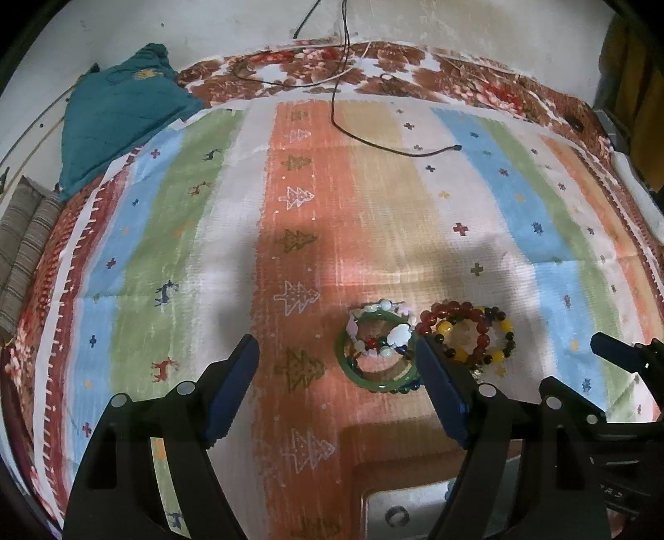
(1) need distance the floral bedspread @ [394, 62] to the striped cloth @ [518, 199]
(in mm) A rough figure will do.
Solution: Approximately 535 mm
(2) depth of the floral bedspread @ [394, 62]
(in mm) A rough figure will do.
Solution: Approximately 520 mm
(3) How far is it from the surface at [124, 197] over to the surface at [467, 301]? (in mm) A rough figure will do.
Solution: Approximately 531 mm
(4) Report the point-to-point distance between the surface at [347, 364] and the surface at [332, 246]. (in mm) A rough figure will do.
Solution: Approximately 120 mm
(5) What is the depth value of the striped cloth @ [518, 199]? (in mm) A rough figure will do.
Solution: Approximately 310 mm
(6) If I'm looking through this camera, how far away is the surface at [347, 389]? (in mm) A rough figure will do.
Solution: Approximately 197 mm
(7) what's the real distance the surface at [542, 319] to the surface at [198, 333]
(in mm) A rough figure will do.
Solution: Approximately 369 mm
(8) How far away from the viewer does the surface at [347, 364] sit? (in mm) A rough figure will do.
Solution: Approximately 207 mm
